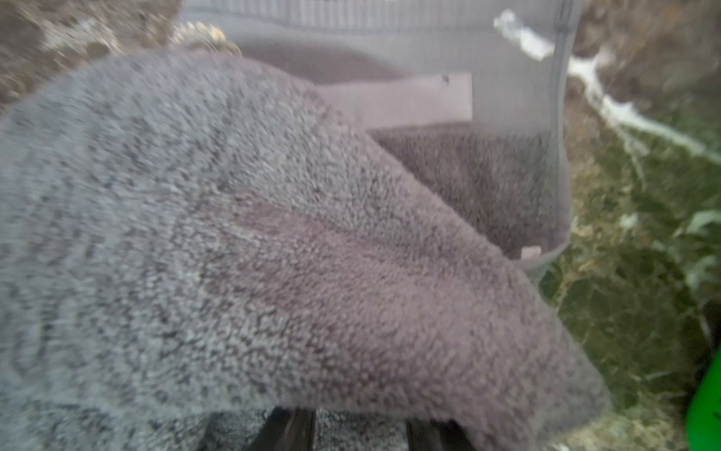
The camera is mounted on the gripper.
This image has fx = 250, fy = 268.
Q: How should the jaws travel relative to themselves to get to the grey towel at [174, 199], in m? Answer in JSON. Positive means left and up and forward.
A: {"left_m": 0.053, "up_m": 0.060, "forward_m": 0.009}
